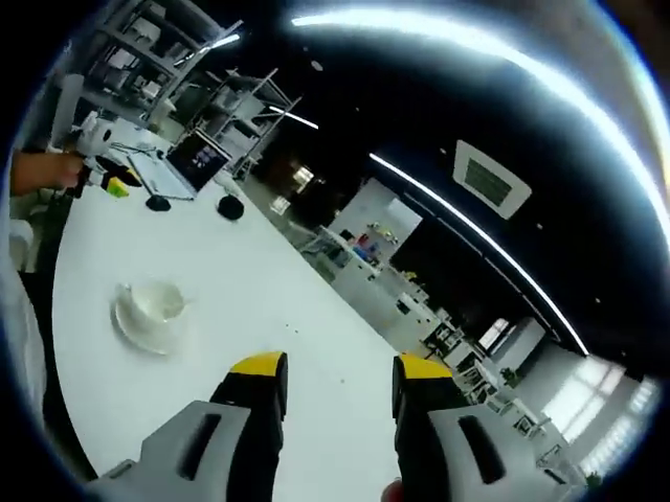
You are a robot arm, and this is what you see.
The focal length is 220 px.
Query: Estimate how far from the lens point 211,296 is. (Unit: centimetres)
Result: 46.9
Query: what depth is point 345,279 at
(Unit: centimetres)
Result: 129.4
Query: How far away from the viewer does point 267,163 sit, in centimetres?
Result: 499.8
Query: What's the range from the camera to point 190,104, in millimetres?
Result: 3561
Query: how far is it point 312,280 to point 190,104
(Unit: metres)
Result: 5.794
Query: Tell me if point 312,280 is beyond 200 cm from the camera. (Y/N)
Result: N
